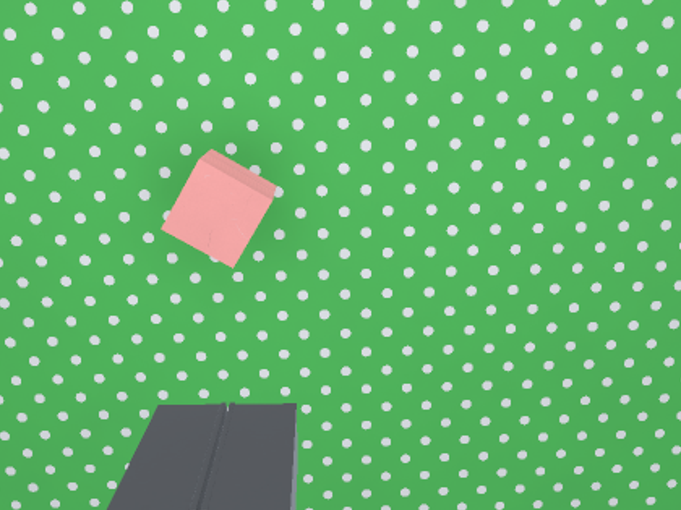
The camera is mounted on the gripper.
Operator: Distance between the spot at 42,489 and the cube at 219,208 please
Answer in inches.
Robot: About 8 inches.
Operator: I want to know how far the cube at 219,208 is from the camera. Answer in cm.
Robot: About 27 centimeters.
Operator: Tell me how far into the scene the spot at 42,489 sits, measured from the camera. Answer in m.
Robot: About 0.35 meters.
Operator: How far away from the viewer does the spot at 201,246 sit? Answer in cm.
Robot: About 28 centimeters.
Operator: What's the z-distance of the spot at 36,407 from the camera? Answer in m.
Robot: About 0.33 meters.
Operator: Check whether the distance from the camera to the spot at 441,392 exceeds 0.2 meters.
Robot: Yes.
